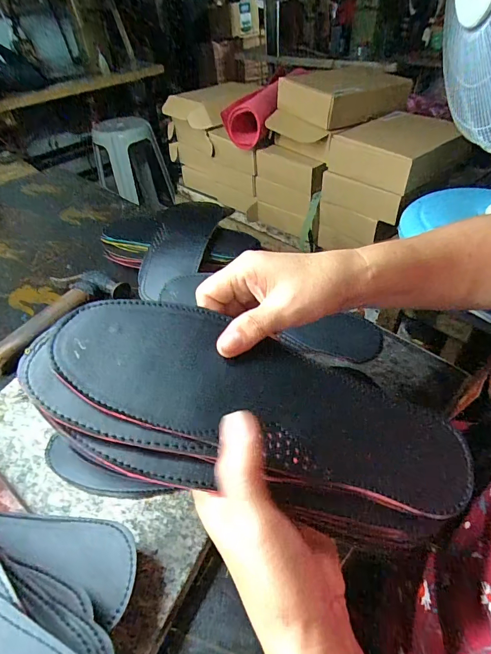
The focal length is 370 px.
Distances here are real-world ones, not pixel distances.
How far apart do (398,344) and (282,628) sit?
12.27 inches

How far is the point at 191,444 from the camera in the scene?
0.21 metres

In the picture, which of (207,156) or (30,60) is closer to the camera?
(207,156)

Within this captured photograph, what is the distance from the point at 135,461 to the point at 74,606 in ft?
0.32

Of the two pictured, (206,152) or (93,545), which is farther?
(206,152)

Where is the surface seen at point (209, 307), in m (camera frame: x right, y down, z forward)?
(-0.026, -0.014, 0.266)

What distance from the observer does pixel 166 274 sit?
1.605ft

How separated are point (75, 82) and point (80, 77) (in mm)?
139

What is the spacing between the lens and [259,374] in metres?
0.24

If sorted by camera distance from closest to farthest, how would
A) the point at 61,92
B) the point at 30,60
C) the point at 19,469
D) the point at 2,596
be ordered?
1. the point at 2,596
2. the point at 19,469
3. the point at 30,60
4. the point at 61,92

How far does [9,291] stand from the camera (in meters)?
0.55

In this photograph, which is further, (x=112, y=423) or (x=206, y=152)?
(x=206, y=152)

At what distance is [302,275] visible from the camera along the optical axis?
0.821ft

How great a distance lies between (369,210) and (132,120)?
4.923ft

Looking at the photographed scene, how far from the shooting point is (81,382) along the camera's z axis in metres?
0.22

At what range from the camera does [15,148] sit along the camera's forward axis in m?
1.81

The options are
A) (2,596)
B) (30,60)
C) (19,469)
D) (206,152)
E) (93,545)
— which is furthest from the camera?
(30,60)

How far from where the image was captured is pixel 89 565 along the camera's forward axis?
0.799ft

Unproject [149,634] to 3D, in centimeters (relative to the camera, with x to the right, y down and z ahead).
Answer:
(-6.1, 19.6, 23.5)

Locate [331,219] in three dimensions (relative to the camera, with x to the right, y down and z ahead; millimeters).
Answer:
(223, -279, 954)

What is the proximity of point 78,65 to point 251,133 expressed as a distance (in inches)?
63.72

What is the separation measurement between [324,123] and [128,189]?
60.19 inches

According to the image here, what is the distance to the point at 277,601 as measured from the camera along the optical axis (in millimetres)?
168
